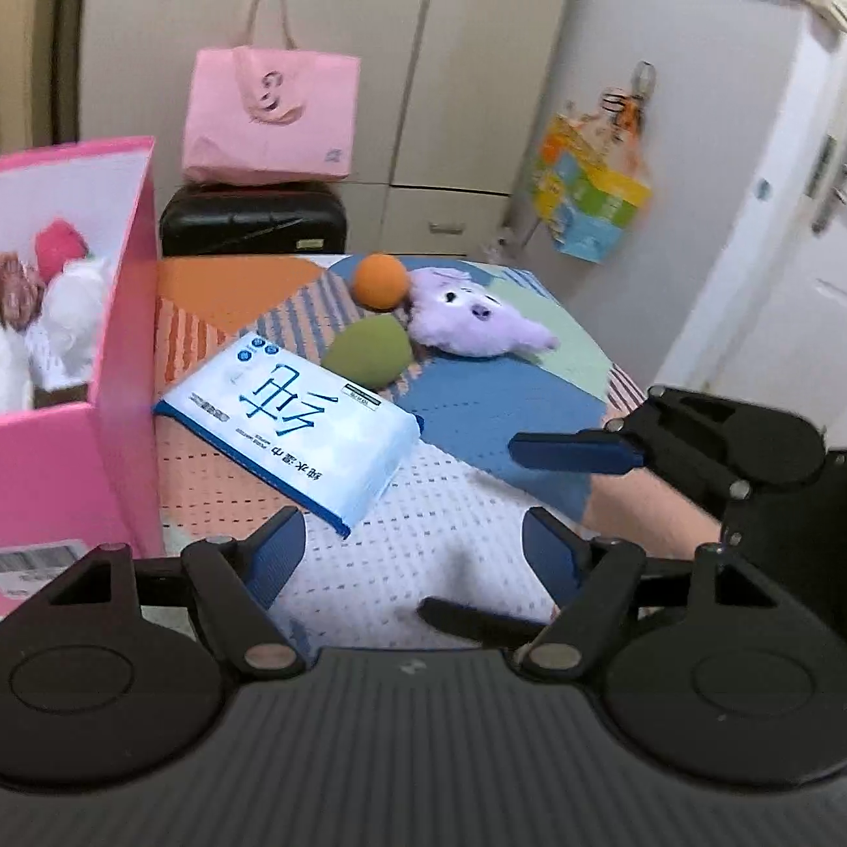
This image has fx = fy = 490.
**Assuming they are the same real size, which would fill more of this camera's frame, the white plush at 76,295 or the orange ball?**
the white plush

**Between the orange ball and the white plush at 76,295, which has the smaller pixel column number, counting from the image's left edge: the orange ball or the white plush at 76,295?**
the white plush

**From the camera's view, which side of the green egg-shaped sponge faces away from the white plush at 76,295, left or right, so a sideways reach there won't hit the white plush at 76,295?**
right

